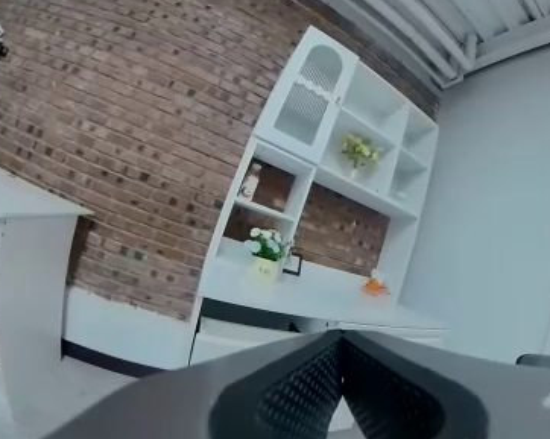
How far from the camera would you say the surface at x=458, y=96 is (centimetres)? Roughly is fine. about 142 centimeters
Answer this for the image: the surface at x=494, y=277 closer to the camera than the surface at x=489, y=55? yes
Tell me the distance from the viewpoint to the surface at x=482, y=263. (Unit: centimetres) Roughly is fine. about 96 centimeters
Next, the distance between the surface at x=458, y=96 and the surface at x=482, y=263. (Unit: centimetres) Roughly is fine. about 148 centimeters
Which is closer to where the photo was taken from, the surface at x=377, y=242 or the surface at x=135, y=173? the surface at x=135, y=173
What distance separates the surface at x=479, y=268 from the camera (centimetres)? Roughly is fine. about 97 centimeters
